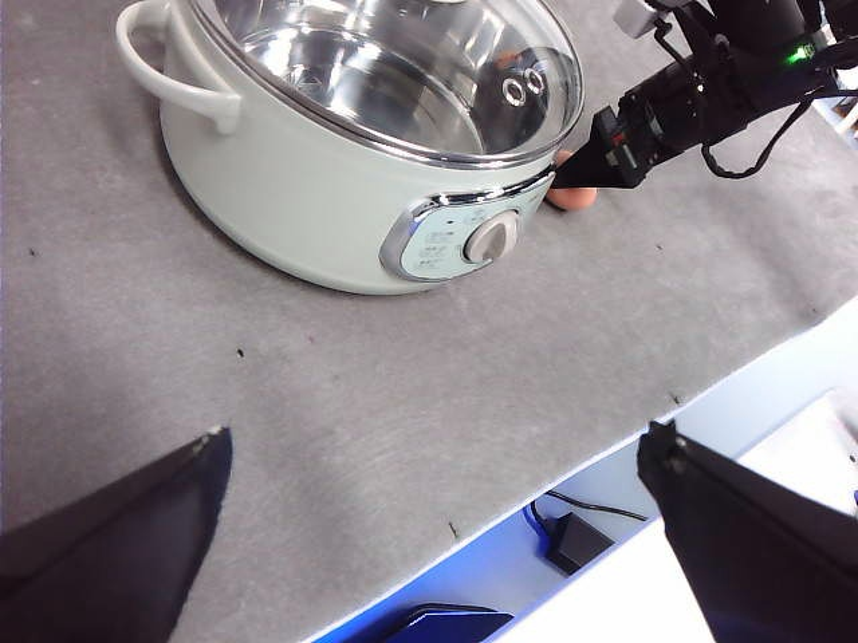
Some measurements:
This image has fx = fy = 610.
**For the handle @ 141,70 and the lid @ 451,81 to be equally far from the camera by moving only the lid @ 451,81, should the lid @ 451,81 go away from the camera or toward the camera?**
Toward the camera

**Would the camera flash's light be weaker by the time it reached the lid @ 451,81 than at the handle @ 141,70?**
Yes

